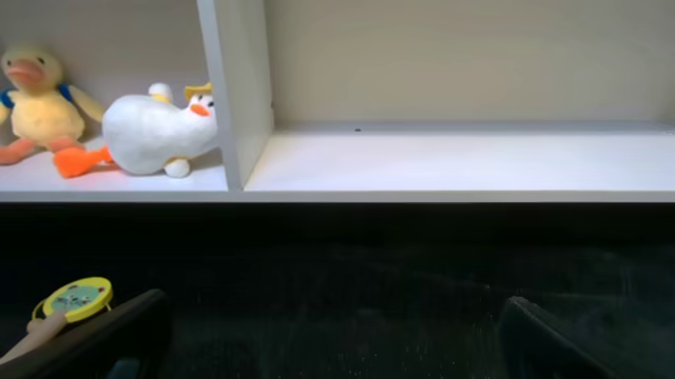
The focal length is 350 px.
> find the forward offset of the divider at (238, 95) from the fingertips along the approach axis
About 23.7cm.
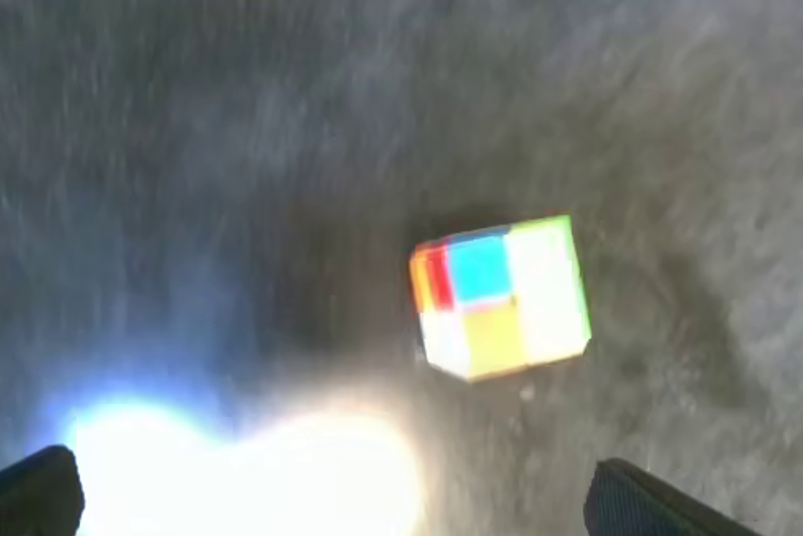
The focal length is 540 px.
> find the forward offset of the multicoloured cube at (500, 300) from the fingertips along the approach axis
About 10.7cm.
